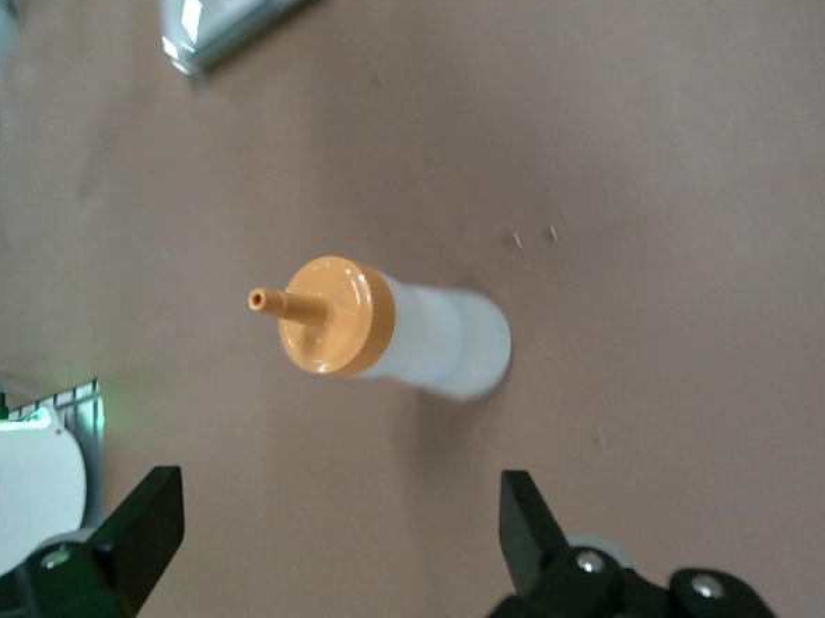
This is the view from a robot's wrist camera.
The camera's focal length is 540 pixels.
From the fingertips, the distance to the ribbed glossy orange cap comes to nine centimetres.
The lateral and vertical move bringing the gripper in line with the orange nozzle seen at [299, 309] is two centimetres left and four centimetres up.
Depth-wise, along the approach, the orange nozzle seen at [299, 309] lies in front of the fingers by eight centimetres.
